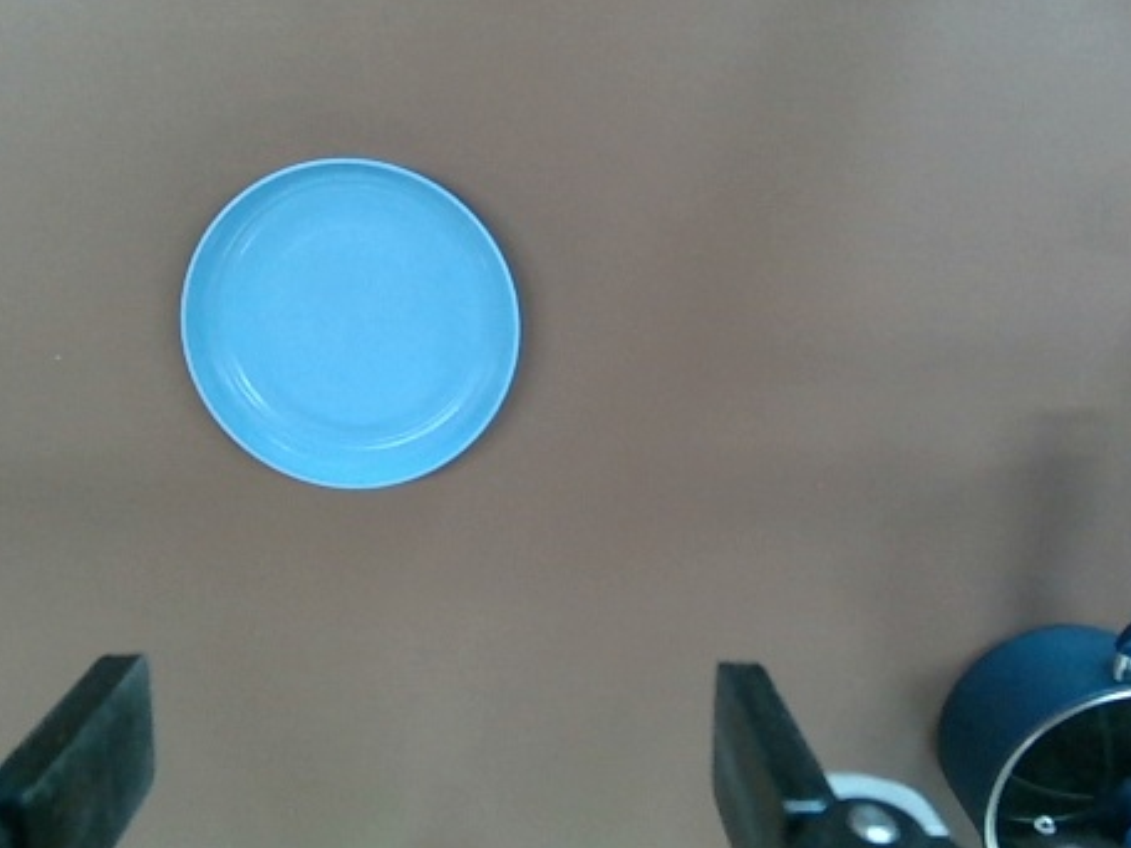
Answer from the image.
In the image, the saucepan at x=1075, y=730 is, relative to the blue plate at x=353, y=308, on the right.
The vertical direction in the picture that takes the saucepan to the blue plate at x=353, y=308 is up.
